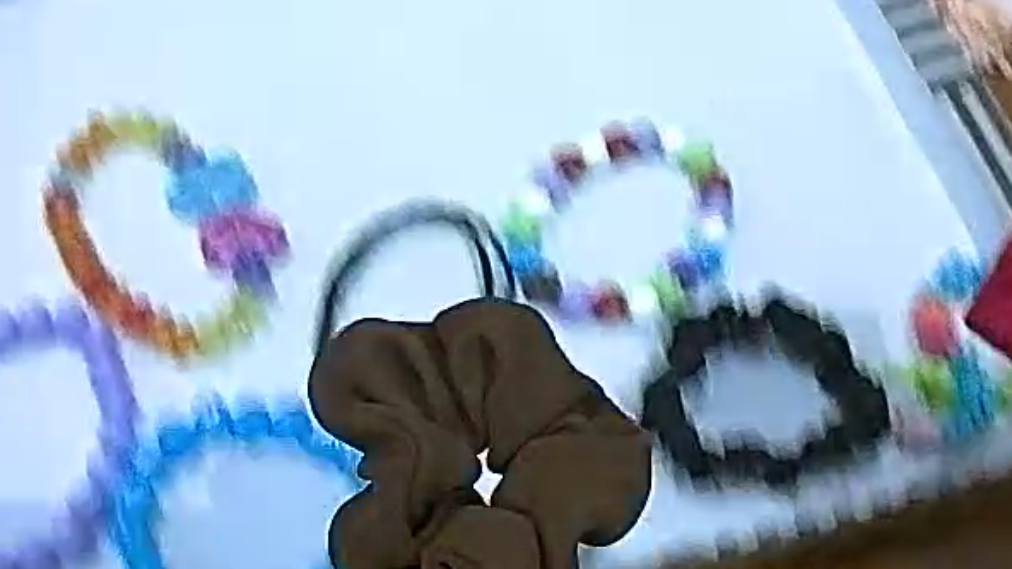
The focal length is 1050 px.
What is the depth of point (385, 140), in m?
0.296
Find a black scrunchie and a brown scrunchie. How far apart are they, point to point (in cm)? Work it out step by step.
Black scrunchie: pixel (785, 330), depth ≈ 27.8 cm
Brown scrunchie: pixel (405, 516), depth ≈ 11.9 cm
Offset across the image ≈ 8.9 cm
Depth offset = 27.8 - 11.9 = 15.9 cm
Straight-line distance = √(offset across the image² + depth offset²) = √(8.9² + 15.9²) = 18.2 cm
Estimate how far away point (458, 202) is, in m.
0.289
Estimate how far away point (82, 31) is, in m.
0.296
